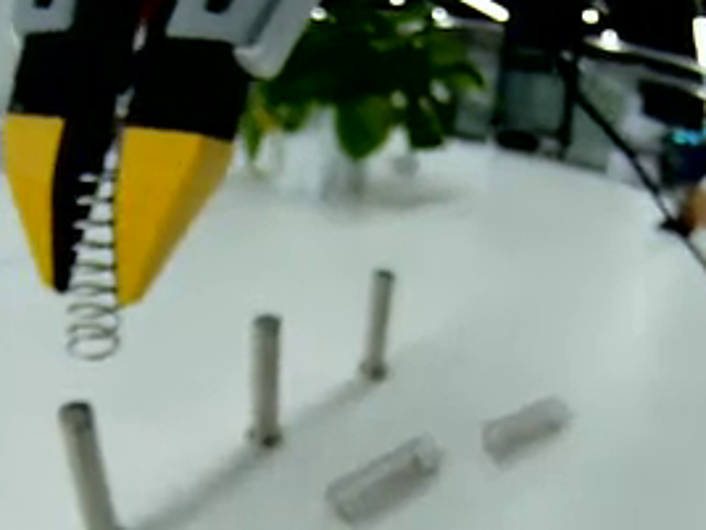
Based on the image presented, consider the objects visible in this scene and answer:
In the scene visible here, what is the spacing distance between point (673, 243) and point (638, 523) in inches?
29.96

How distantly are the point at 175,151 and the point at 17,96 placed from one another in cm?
5.1

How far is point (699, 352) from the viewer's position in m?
0.385

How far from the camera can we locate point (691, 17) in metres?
4.278

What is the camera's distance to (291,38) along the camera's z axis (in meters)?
0.122

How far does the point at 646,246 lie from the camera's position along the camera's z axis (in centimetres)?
74.7

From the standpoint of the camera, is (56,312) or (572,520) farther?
(56,312)

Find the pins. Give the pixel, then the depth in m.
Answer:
(90, 483), 0.147 m

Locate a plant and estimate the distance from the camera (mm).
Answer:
(378,67), 649 mm

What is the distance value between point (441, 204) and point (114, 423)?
624 millimetres

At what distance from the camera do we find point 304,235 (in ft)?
1.819

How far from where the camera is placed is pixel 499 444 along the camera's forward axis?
0.776 feet

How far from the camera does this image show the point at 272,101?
69.5 cm

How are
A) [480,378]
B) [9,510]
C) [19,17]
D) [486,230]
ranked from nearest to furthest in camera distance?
[19,17]
[9,510]
[480,378]
[486,230]

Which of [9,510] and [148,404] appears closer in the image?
[9,510]

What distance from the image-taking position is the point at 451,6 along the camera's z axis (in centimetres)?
533.8

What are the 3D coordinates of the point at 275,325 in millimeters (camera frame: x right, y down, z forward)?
(-30, 23, 215)

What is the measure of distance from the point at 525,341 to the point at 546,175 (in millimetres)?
1126

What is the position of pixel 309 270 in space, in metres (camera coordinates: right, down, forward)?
(-0.035, 0.004, 0.453)
